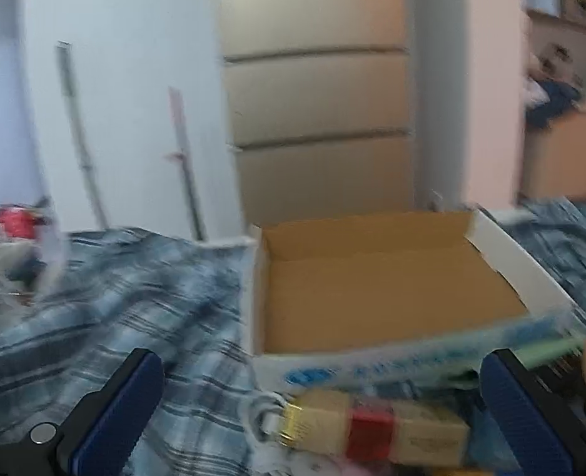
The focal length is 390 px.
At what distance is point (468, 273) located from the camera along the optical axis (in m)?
0.349

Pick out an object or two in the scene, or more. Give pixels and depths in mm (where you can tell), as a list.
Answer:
- plaid cloth (135, 304): 318 mm
- cardboard box (384, 362): 232 mm
- red band (384, 432)

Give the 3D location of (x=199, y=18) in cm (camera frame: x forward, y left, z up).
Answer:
(130.7, 38.1, 85.9)

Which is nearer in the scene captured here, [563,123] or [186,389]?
[186,389]

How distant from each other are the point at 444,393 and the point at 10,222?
2.924 m

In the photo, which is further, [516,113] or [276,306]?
[516,113]

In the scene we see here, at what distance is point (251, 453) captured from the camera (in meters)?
0.200

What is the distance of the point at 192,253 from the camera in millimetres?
433

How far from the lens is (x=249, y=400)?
23.3cm

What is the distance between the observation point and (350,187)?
3.710 feet

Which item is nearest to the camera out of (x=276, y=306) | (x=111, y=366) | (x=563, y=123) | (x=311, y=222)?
(x=111, y=366)

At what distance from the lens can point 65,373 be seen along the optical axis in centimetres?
24.7

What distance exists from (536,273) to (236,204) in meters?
1.458

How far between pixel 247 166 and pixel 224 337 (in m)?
0.830

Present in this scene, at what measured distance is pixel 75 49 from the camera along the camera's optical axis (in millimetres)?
1279

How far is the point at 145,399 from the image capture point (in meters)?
0.094

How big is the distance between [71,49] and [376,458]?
1.734m

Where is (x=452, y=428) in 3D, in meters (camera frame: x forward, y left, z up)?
(0.153, -0.073, -0.090)
